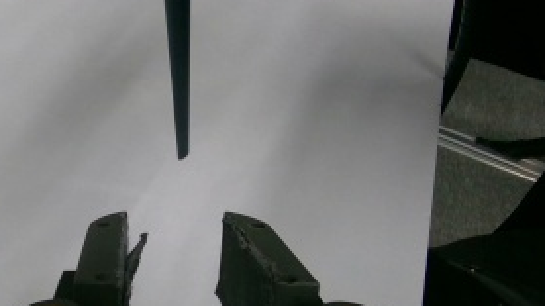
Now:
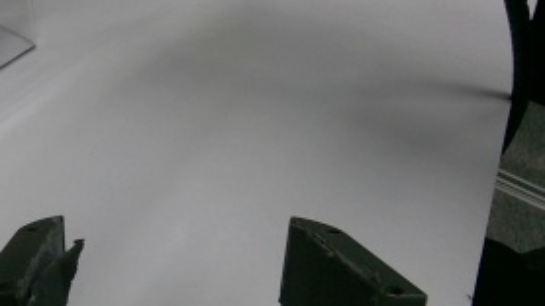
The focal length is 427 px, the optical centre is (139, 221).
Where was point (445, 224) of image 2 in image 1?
[389, 268]
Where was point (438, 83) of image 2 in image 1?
[369, 87]
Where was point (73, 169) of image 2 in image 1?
out of view
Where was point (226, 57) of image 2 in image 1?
[135, 81]
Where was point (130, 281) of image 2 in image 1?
out of view
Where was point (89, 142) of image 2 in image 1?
out of view
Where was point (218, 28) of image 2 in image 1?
[125, 42]
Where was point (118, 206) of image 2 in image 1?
out of view
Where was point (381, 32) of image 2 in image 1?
[306, 28]
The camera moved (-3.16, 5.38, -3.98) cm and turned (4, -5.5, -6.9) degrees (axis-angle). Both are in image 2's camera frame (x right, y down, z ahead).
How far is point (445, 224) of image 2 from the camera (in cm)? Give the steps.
Same point in image 1: (389, 268)
Lens distortion: small
With the camera's turn undone = (389, 268) rotated by (-4, 5.5, 6.9) degrees = (441, 337)
Disparity in y = 337 - 224 = 113 px
Pixels from centre = 337 - 221 = 116 px
Depth = (focal length * move down - pixels from centre * move ahead) / disparity = (427 * 5.38 - 116 * (-3.98)) / 113 = (2297.26 - (-461.68)) / 113 = 2758.94 / 113 = 24.4 cm
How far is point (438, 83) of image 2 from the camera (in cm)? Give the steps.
Same point in image 1: (369, 87)
Lens distortion: small
With the camera's turn undone = (369, 87) rotated by (-4, 5.5, 6.9) degrees = (434, 144)
Disparity in y = 144 - 83 = 61 px
Pixels from centre = 144 - 221 = -77 px
Depth = (focal length * move down - pixels from centre * move ahead) / disparity = (427 * 5.38 - (-77) * (-3.98)) / 61 = (2297.26 - 306.46) / 61 = 1990.8 / 61 = 32.6 cm
